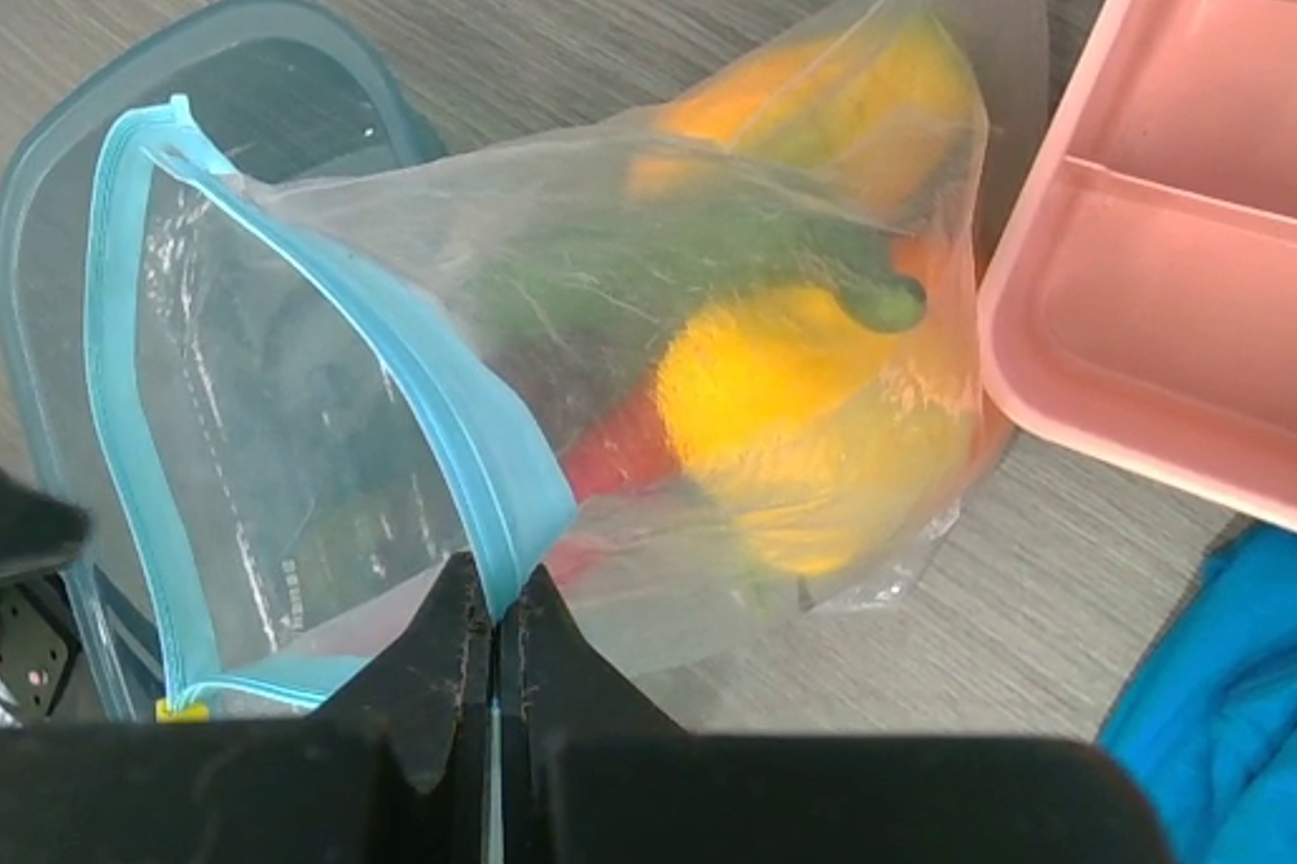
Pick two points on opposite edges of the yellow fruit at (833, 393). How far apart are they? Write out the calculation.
True size ≈ 6.7 cm
Endpoints: (710, 498), (903, 335)
Size in the image = √((903 - 710)² + (498 - 335)²) = 253 px
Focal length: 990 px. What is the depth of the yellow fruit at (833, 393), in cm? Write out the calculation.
Depth = focal length × true size / size in the image = 990 × 6.7 / 253 = 26.2 cm
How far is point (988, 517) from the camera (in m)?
0.33
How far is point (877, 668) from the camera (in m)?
0.36
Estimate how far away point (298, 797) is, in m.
0.03
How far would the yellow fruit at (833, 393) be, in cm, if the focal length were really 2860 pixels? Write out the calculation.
Depth = focal length × true size / size in the image = 2860 × 6.7 / 253 = 75.7 cm
